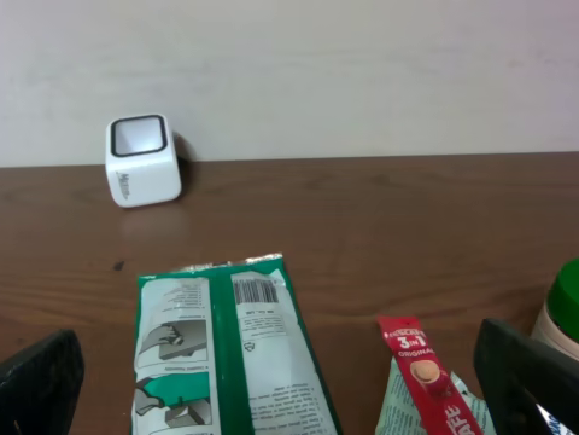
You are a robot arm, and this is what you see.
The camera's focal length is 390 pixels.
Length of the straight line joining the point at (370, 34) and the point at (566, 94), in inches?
11.1 inches
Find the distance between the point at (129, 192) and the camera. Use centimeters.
48.4 centimeters
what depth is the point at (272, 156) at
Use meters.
0.614 meters
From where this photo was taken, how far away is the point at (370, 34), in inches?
20.4 inches
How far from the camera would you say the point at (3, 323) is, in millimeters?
334 millimeters
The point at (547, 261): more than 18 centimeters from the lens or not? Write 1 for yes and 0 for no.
1
